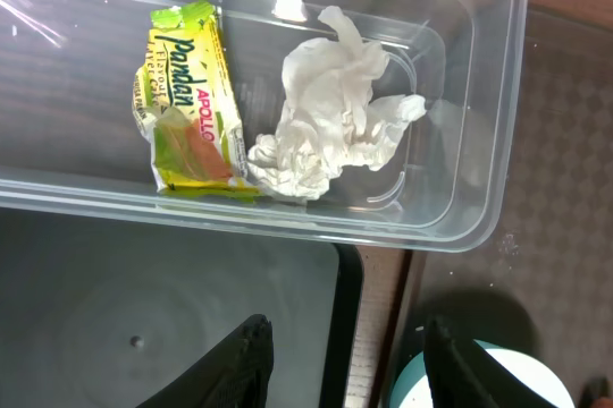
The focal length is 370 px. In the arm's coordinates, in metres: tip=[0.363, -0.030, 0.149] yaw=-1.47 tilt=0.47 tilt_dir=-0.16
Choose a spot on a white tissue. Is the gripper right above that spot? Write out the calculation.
White tissue: pixel (339, 130)
Where the gripper would land: (315, 252)
Gap right in the picture ~ 0.010 m
Gap up in the picture ~ 0.073 m
Picture right, in the arm's axes = (cos(yaw), sin(yaw)) = (cos(-1.47), sin(-1.47)) = (0.101, -0.995)
Picture up, in the arm's axes = (-sin(yaw), cos(yaw)) = (0.995, 0.101)
Move = gap right * picture right + gap up * picture up = 0.010 * (0.101, -0.995) + 0.073 * (0.995, 0.101) = (0.074, -0.003) m
Target = tip + move = (0.363, -0.030) + (0.074, -0.003) = (0.437, -0.033) m
Length of the move = sqrt(0.074**2 + (-0.003)**2) = 0.074 m
Lined up (within 0.02 m)? 0.074 >= 0.02, so no
